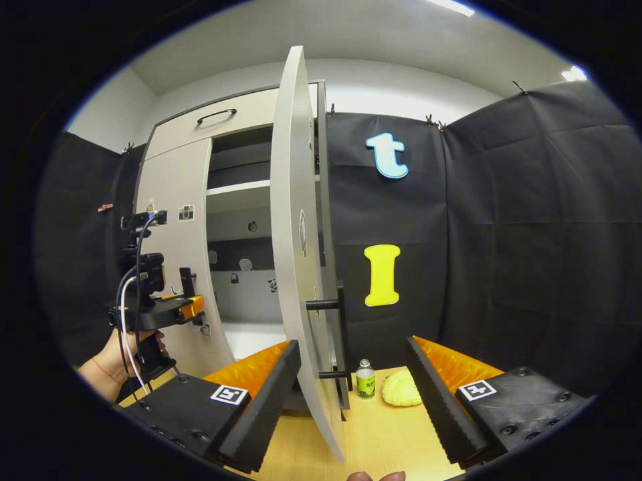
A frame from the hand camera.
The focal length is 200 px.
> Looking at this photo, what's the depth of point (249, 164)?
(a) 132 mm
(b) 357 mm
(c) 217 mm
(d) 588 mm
d
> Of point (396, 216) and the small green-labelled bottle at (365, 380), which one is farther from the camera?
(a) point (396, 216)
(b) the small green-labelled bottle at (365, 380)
a
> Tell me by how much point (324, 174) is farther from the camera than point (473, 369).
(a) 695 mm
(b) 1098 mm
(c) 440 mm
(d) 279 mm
d
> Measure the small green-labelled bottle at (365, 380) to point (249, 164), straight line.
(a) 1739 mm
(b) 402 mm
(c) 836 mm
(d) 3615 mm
c
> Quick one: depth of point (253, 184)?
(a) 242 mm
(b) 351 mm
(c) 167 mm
b
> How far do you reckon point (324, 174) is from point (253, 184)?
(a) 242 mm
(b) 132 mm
b
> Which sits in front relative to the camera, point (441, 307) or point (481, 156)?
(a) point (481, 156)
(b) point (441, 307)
a
